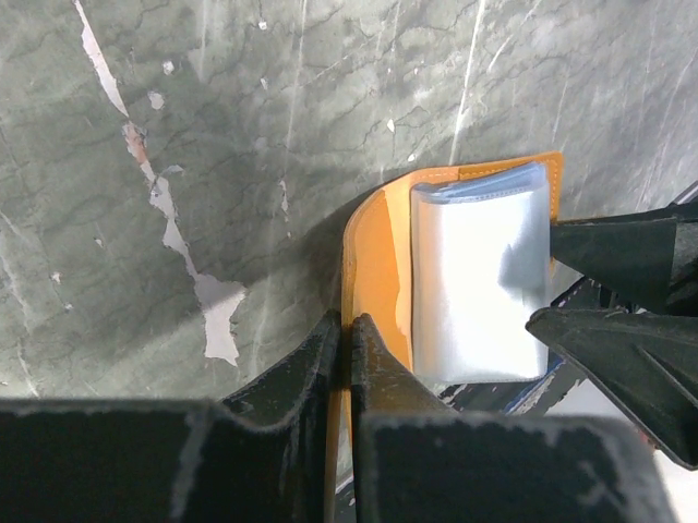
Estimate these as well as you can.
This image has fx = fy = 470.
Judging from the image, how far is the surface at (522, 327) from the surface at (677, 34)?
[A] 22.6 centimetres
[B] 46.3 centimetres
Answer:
[A] 22.6 centimetres
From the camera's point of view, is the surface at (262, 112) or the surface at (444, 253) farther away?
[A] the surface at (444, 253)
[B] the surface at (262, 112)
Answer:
[A] the surface at (444, 253)
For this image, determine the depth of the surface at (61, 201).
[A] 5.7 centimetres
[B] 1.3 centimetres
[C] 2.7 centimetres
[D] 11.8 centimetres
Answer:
[D] 11.8 centimetres
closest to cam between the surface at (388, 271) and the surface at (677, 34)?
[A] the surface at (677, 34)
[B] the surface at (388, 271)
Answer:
[B] the surface at (388, 271)
